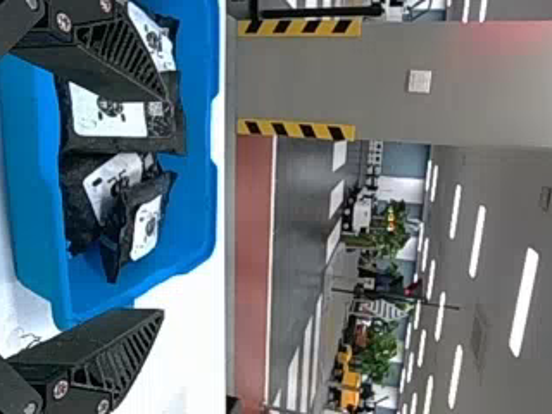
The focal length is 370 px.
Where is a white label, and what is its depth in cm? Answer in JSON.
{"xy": [149, 211], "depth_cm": 36.4}
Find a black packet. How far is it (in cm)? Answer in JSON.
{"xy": [128, 238], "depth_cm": 33.4}
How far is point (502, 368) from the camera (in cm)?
466.9
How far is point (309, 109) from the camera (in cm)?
238.6
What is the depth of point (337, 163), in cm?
758.1
